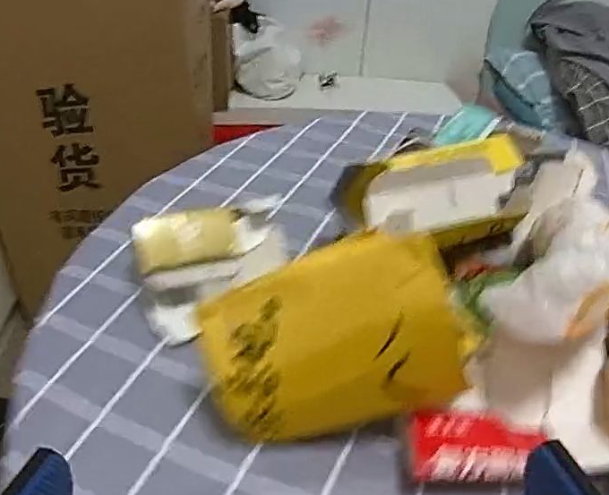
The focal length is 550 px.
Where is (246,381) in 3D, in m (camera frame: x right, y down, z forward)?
(-0.021, 0.049, 0.196)

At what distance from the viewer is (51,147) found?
957 mm

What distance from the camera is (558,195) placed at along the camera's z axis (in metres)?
0.301

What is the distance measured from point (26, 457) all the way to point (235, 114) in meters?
1.219

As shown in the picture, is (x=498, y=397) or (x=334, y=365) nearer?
(x=334, y=365)

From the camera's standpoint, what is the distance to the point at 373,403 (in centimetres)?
19.6

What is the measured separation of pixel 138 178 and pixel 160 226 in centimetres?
79.2

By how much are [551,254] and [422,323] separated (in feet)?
0.236

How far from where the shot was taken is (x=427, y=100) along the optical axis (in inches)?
58.05

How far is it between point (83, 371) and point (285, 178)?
0.687 feet

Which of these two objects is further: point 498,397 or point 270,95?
point 270,95

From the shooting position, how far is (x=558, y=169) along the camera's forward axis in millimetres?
310

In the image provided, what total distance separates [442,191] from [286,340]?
118 mm

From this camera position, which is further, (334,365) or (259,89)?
(259,89)

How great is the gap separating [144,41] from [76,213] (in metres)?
0.383

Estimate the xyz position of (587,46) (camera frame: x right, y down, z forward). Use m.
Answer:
(0.711, -0.520, 1.200)

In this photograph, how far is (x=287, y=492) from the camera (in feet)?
0.640

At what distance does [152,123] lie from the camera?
951 millimetres

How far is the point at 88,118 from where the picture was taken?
0.930m

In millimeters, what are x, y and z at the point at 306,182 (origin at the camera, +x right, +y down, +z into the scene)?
(2, -47, 395)

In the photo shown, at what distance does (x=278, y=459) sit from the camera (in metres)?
0.208

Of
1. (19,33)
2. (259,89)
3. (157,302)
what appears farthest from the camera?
(259,89)

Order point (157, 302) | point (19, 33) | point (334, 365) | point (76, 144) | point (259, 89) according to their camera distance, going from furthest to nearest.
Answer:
1. point (259, 89)
2. point (76, 144)
3. point (19, 33)
4. point (157, 302)
5. point (334, 365)
